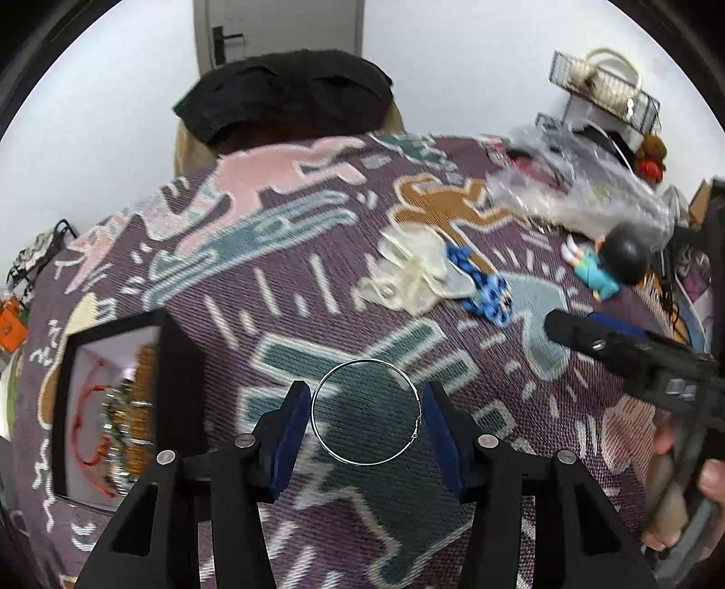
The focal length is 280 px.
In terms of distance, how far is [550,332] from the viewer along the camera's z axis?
0.127 m

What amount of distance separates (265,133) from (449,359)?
0.561 metres

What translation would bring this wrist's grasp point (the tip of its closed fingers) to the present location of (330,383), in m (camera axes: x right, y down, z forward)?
(-0.021, 0.008, 0.039)

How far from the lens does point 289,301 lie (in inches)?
8.01

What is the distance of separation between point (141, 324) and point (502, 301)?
0.246 metres

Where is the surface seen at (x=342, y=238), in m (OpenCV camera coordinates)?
(-0.020, -0.069, 0.245)

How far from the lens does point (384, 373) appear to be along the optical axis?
6.90 inches

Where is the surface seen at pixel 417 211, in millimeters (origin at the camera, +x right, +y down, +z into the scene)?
(55, -108, 274)

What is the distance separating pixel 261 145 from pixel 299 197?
0.330 m

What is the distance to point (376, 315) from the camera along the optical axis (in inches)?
7.89

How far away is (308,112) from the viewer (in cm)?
45.4

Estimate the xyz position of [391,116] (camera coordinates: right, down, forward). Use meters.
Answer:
(0.059, -0.444, 0.505)

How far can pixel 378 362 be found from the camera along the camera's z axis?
0.180m

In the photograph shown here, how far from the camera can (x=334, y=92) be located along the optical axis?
0.438 metres

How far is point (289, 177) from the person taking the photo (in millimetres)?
310

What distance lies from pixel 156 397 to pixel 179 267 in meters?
0.166

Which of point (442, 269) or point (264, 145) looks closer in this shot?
point (442, 269)

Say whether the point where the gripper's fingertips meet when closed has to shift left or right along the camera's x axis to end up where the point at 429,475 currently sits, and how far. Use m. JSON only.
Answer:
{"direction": "right", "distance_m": 0.038}

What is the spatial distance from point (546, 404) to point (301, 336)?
0.182 m

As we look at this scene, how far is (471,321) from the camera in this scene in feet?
0.658

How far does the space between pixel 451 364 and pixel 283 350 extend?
113mm

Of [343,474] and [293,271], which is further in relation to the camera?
[293,271]

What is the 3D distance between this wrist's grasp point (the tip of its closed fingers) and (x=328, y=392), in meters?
0.044

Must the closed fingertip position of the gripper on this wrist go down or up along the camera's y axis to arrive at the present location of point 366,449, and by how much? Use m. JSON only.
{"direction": "down", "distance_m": 0.042}

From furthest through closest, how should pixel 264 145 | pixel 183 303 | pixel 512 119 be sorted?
1. pixel 512 119
2. pixel 264 145
3. pixel 183 303

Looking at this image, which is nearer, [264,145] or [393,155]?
[393,155]

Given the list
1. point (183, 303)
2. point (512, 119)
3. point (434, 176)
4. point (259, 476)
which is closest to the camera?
point (259, 476)
